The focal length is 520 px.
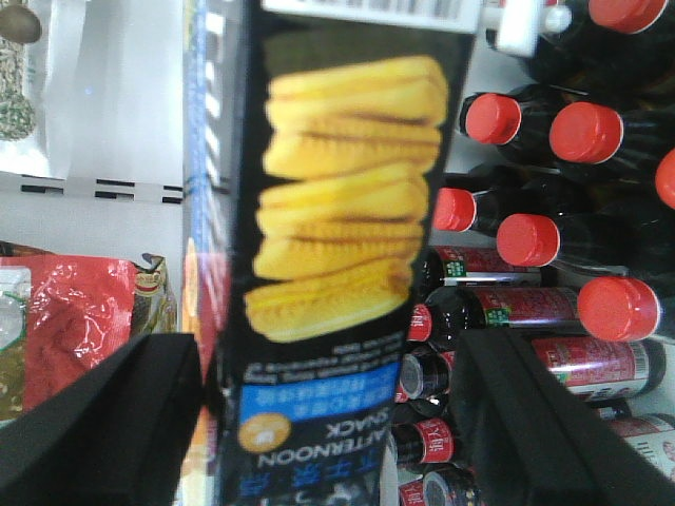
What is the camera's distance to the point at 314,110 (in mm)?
73

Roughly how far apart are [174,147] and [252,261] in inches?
13.56

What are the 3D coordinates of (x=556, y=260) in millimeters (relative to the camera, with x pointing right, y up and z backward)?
(136, -16, -303)

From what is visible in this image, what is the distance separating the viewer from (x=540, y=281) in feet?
1.71

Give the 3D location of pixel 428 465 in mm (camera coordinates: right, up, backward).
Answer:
(82, -179, -401)

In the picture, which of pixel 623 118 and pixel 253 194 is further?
pixel 623 118

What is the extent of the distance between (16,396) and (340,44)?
34.1cm

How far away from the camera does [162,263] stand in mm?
374

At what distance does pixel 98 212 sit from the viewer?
1.326 ft

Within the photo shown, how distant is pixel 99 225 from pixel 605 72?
1.265ft

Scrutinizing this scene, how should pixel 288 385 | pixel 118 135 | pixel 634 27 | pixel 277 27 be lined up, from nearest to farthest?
pixel 277 27, pixel 288 385, pixel 634 27, pixel 118 135

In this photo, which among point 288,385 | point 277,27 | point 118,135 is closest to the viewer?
point 277,27

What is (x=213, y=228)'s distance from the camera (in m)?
0.10

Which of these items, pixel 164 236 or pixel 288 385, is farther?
pixel 164 236

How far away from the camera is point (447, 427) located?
0.40 m

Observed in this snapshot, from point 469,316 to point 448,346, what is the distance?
0.03m

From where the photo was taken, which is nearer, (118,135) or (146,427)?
(146,427)

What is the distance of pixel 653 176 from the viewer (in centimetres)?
28.4

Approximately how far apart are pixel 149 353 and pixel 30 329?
0.26 m

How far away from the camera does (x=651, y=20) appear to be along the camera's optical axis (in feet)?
0.82

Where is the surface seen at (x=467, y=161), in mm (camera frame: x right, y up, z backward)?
(134, 65, -477)

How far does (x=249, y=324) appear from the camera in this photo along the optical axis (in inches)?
3.34

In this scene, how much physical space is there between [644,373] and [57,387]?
43.7 centimetres
